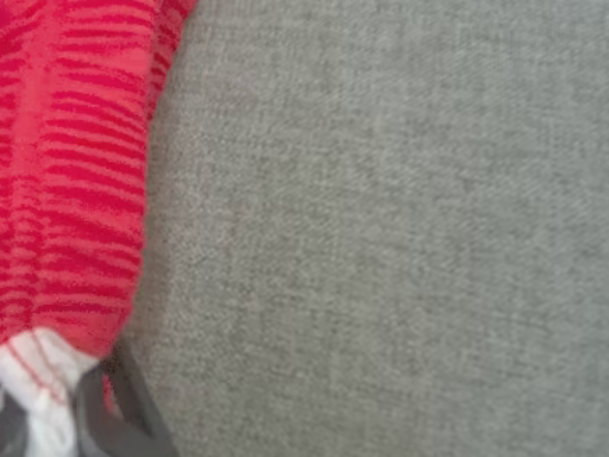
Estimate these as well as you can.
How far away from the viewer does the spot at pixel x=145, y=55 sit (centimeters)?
Its depth is about 11.5 cm.

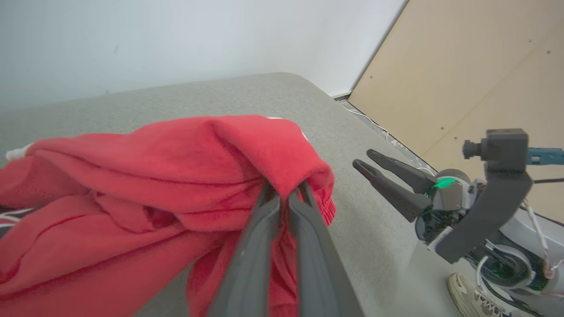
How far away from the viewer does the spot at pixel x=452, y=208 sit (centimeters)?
Its depth is about 17.6 cm.

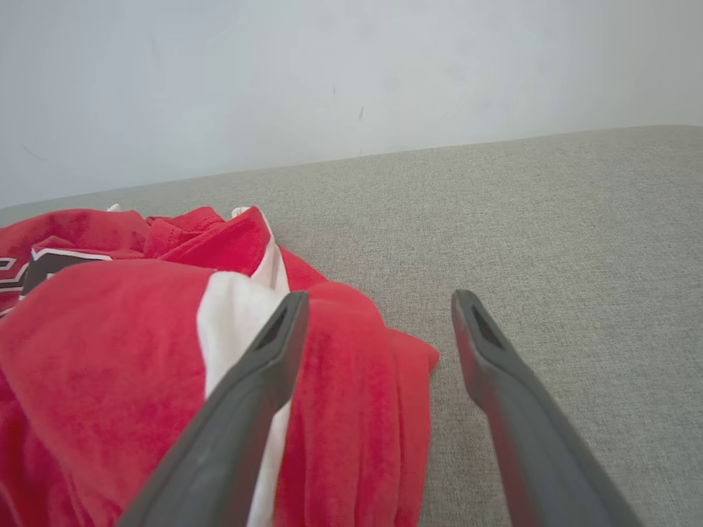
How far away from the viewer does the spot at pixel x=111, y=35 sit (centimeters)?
Its depth is about 49.0 cm.

